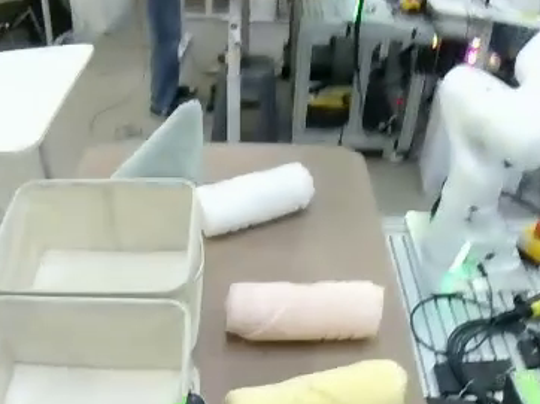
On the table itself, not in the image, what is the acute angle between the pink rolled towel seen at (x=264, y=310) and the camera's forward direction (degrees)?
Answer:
86 deg
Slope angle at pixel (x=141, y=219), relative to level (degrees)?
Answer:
88 deg
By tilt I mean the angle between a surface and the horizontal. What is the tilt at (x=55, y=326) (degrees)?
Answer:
87 deg
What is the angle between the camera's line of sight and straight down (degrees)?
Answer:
51 deg
